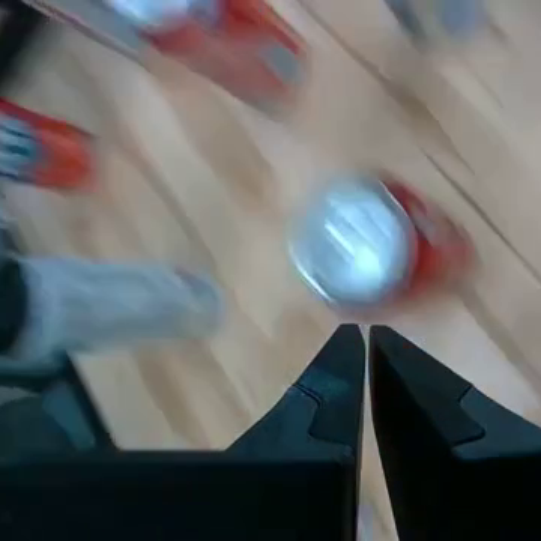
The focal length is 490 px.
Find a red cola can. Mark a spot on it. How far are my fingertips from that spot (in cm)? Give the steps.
Where the fingertips would meet: pixel (374, 349), depth ~ 10.9 cm
Red cola can: pixel (379, 245), depth ~ 20.1 cm
Forward = object depth - fingertip depth = 20.1 - 10.9 = 9.2 cm
Right of the fingertips ~ 1.1 cm
Down from the fingertips ~ -2.7 cm
Straight-line distance = sqrt(forward**2 + right**2 + down**2) = sqrt(9.2**2 + 1.1**2 + (-2.7)**2) = 9.7 cm
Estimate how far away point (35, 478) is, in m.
0.034
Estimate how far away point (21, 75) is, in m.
0.543
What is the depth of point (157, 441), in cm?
41.3
